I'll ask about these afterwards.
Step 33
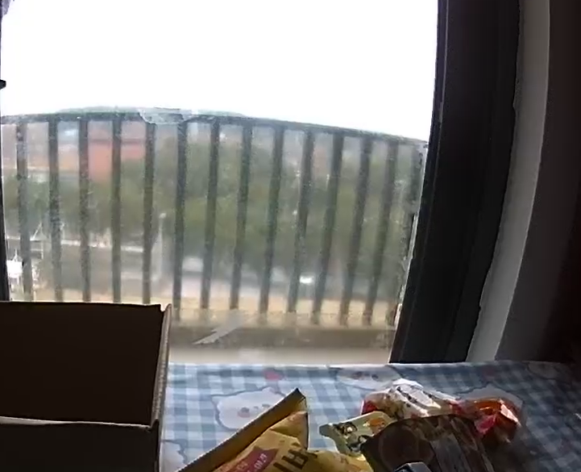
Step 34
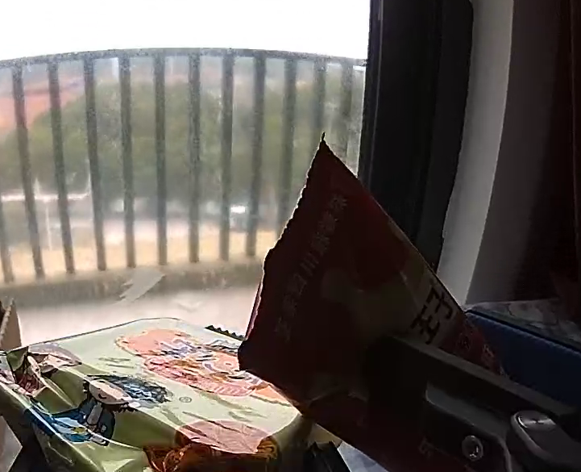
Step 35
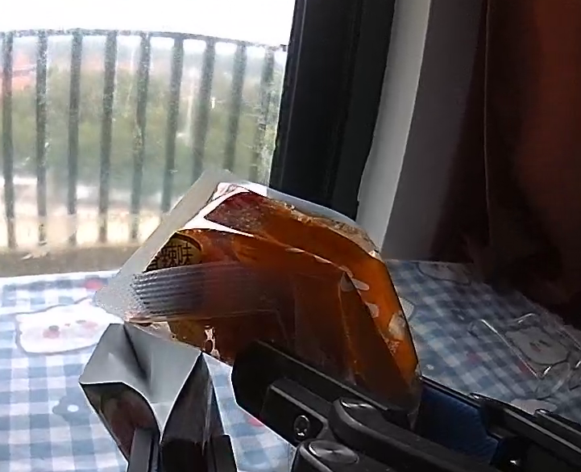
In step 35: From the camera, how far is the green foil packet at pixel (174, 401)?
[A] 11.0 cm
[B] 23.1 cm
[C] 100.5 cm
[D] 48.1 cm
A
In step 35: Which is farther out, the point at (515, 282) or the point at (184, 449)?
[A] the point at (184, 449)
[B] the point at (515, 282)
B
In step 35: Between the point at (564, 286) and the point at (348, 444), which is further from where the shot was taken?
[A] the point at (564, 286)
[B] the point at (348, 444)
A
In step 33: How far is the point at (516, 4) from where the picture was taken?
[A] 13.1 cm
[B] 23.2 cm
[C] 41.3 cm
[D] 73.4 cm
D
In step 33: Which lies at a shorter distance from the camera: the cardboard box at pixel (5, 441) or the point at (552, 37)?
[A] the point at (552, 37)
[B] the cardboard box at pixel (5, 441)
B
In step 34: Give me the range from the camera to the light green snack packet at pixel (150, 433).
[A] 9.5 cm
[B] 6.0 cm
A
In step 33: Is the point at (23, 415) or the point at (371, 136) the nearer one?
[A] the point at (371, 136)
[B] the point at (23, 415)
B
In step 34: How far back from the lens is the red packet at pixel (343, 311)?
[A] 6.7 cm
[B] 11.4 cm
B
